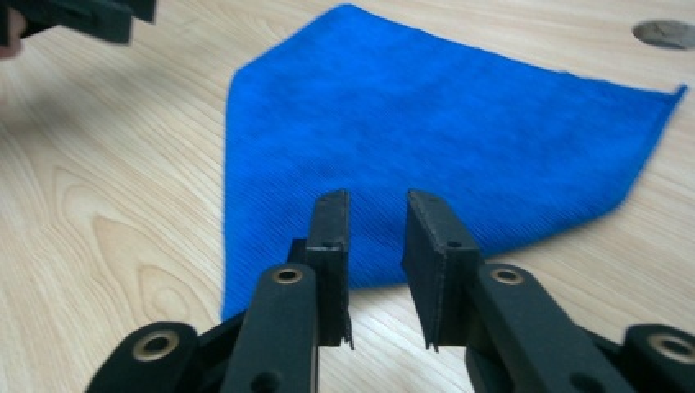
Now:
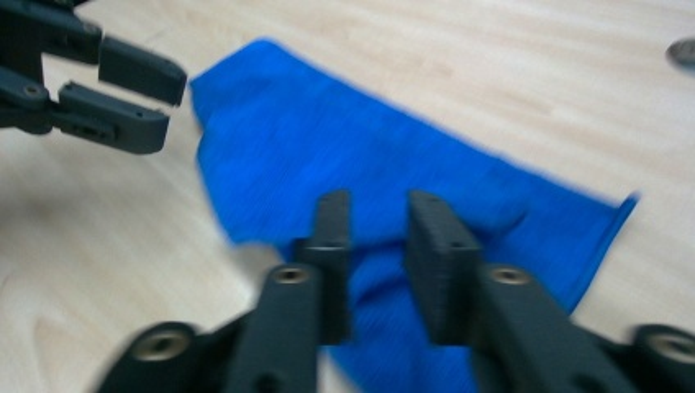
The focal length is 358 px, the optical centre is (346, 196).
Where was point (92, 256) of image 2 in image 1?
[139, 174]
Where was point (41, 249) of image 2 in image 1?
[96, 170]
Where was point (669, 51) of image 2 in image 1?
[632, 30]
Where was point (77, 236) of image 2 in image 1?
[126, 161]
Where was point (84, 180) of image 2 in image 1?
[131, 123]
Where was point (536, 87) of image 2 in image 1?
[519, 55]
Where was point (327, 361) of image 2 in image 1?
hidden
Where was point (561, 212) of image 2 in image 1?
[534, 139]
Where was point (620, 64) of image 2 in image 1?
[590, 39]
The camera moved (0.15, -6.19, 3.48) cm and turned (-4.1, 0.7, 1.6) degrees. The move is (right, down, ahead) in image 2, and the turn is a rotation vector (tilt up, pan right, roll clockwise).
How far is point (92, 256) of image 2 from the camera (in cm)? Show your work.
Same point in image 1: (139, 174)
Lens distortion: small
Corrected for the turn = (139, 174) rotated by (4.1, -0.7, -1.6) degrees = (131, 154)
Parallax in y = 154 − 256 = -102 px
Pixels from centre = 154 − 196 = -42 px
Depth = (focal length × move down − pixels from centre × move ahead) ÷ parallax = (358 × (-6.19) − (-42) × 3.48) ÷ (-102) = (-2216.02 − (-146.16)) ÷ (-102) = -2069.86 ÷ (-102) = 20.3 cm
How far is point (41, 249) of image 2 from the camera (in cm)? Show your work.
Same point in image 1: (96, 170)
Lens distortion: small
Corrected for the turn = (96, 170) rotated by (4.1, -0.7, -1.6) degrees = (87, 151)
Parallax in y = 151 − 249 = -98 px
Pixels from centre = 151 − 196 = -45 px
Depth = (focal length × move down − pixels from centre × move ahead) ÷ parallax = (358 × (-6.19) − (-45) × 3.48) ÷ (-98) = (-2216.02 − (-156.6)) ÷ (-98) = -2059.42 ÷ (-98) = 21.0 cm
